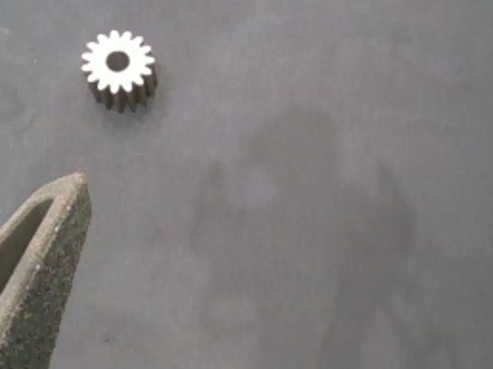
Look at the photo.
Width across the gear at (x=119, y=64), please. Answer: 42 millimeters
